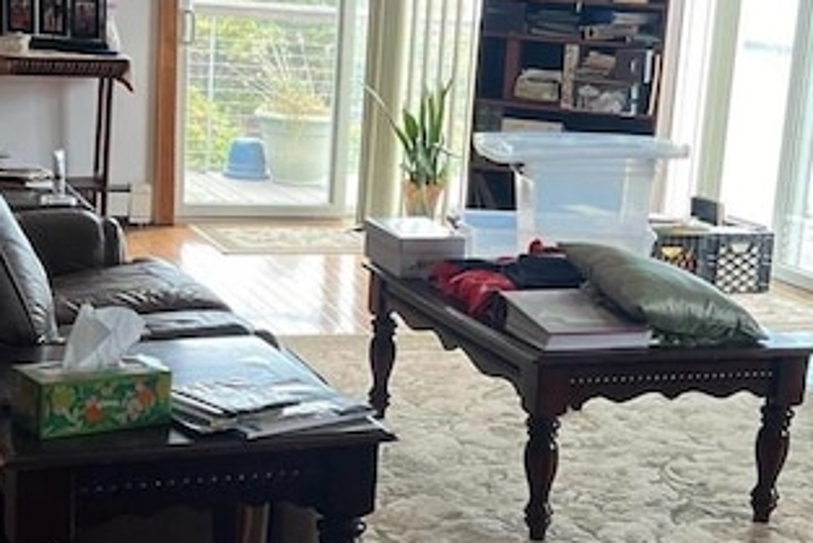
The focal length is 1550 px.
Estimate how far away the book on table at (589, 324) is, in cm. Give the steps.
Edge pixels: (504, 332), (651, 332)
True size: about 33.4 cm
Apparent size = 651 - 504 = 147 px
Distance from the camera = focal length * true size / apparent size = 1550 * 33.4 / 147 = 352.2 cm
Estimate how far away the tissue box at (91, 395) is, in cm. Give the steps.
Edge pixels: (10, 402), (172, 395)
True size: about 24.5 cm
Apparent size = sqrt((172 - 10)^2 + (402 - 395)^2) = 162 px
Distance from the camera = focal length * true size / apparent size = 1550 * 24.5 / 162 = 234.4 cm
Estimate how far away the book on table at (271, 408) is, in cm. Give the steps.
Edge pixels: (171, 413), (369, 411)
True size: about 31.8 cm
Apparent size = sqrt((369 - 171)^2 + (413 - 411)^2) = 198 px
Distance from the camera = focal length * true size / apparent size = 1550 * 31.8 / 198 = 248.9 cm
